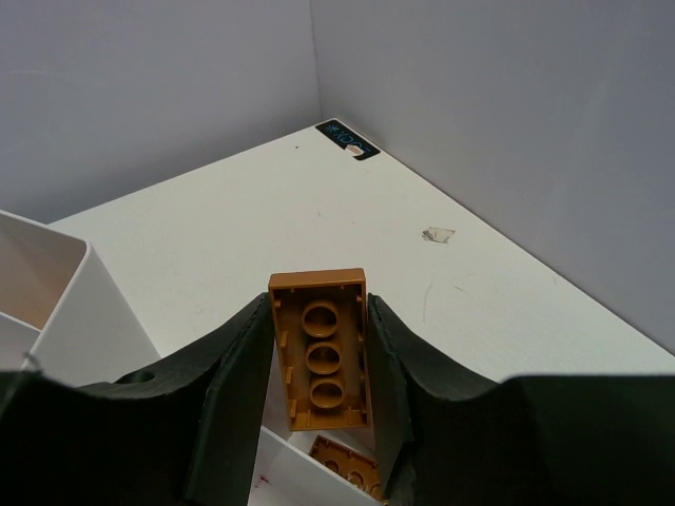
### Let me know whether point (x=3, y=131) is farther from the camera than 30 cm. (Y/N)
Y.

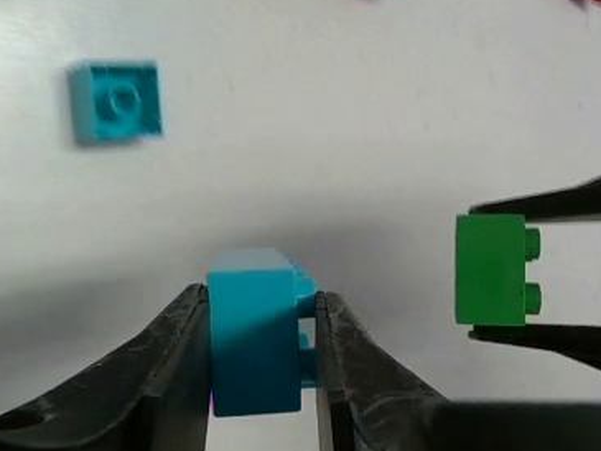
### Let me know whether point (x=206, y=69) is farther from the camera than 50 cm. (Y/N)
N.

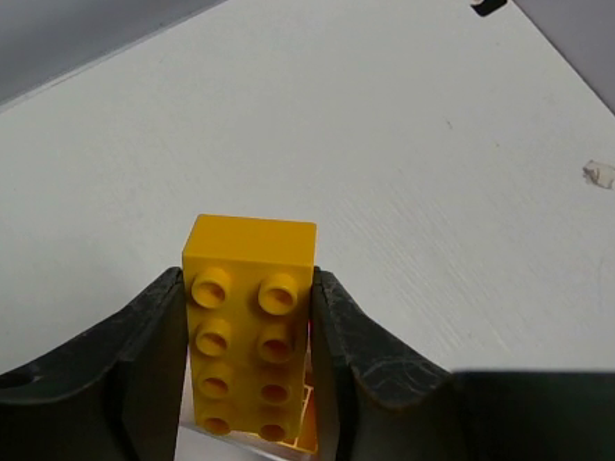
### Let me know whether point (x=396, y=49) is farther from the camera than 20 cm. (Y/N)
Y.

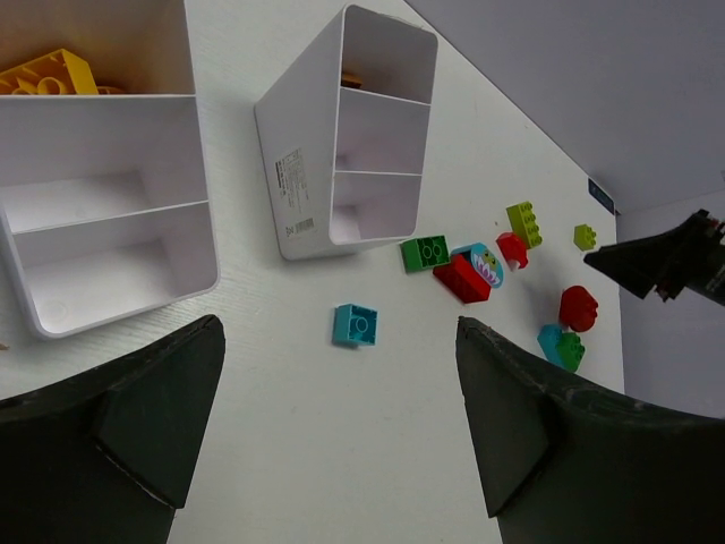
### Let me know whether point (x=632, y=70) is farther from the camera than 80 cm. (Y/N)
N.

